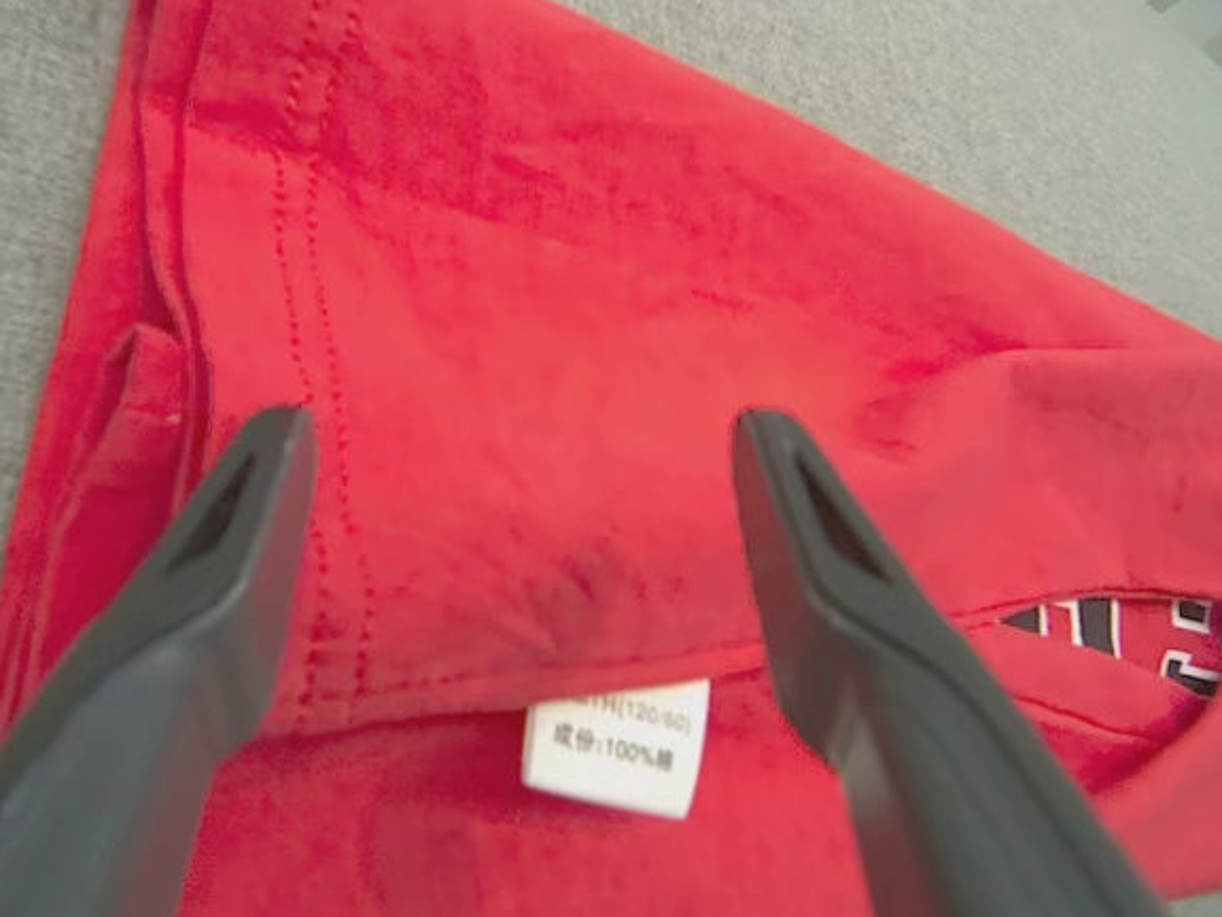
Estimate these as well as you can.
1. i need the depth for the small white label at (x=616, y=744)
about 128mm
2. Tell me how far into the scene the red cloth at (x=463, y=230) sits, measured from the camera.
about 144mm
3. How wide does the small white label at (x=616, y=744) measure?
about 14mm
